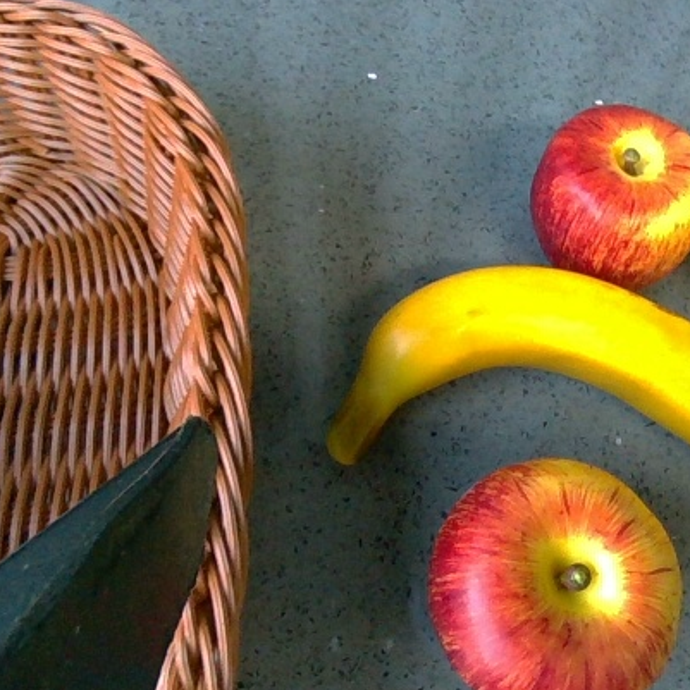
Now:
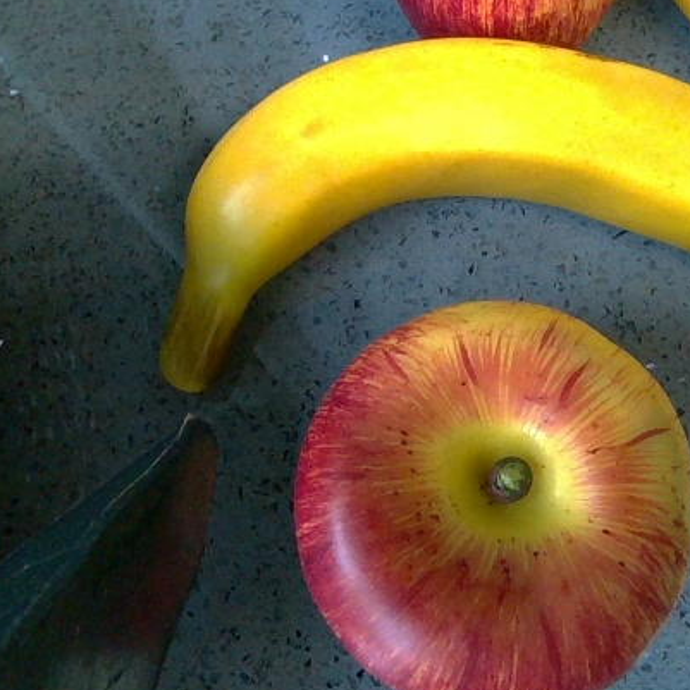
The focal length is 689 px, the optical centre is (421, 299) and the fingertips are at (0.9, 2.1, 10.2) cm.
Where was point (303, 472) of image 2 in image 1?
[451, 542]
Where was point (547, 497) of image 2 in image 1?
[598, 593]
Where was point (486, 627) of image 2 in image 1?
[554, 659]
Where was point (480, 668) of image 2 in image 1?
[545, 683]
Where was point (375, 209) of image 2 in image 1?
[491, 366]
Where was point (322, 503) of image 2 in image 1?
[466, 564]
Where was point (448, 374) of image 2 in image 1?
[553, 504]
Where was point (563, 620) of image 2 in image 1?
[597, 667]
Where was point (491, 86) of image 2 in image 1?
[594, 314]
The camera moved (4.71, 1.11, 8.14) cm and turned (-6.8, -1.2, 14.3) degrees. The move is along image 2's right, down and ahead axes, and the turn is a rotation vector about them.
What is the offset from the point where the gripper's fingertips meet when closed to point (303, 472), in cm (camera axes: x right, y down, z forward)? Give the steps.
Same point in image 1: (451, 542)
Lens distortion: small
Without the rotation = (451, 542) rotated by (6.8, 1.2, -14.3) degrees = (511, 438)
Disparity in x = 511 - 303 = 208 px
Pixels from centre = 511 - 421 = 90 px
Depth = (focal length × move right - pixels from centre × move ahead) / disparity = (689 × 4.71 - 90 × 8.14) / 208 = (3245.19 - 732.6) / 208 = 2512.59 / 208 = 12.1 cm
Right of the camera = (x - centre x) × depth / focal length = (303 - 421) × 12.1 / 689 = -2.1 cm
Down from the camera = (y - centre y) × depth / focal length = (472 - 299) × 12.1 / 689 = 3.0 cm
Offset = (right, down, depth) - fingertips = (-2.1, 3.0, 12.1) - (0.9, 2.1, 10.2) = (-3.0, 0.9, 1.9) cm
Would closing now pinch that exact spot? no
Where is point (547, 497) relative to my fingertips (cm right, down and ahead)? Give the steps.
Same point in image 1: (598, 593)
Lens distortion: small
Without the rotation = (598, 593) rotated by (6.8, 1.2, -14.3) degrees = (662, 451)
Disparity in x = 662 - 547 = 115 px
Pixels from centre = 662 - 421 = 241 px
Depth = (focal length × move right - pixels from centre × move ahead) / disparity = (689 × 4.71 - 241 × 8.14) / 115 = (3245.19 - 1961.74) / 115 = 1283.45 / 115 = 11.2 cm
Right of the camera = (x - centre x) × depth / focal length = (547 - 421) × 11.2 / 689 = 2.0 cm
Down from the camera = (y - centre y) × depth / focal length = (497 - 299) × 11.2 / 689 = 3.2 cm
Offset = (right, down, depth) - fingertips = (2.0, 3.2, 11.2) - (0.9, 2.1, 10.2) = (1.1, 1.1, 1.0) cm
Would closing now pinch that exact spot? maybe
